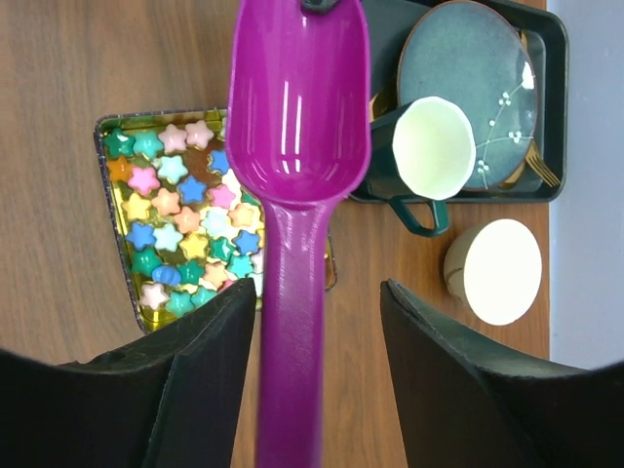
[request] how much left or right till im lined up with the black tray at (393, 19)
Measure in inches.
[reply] Right 3.2 in
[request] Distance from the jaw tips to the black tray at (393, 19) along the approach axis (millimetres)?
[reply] About 374 mm
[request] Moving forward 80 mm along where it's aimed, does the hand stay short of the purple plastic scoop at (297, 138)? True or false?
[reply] False
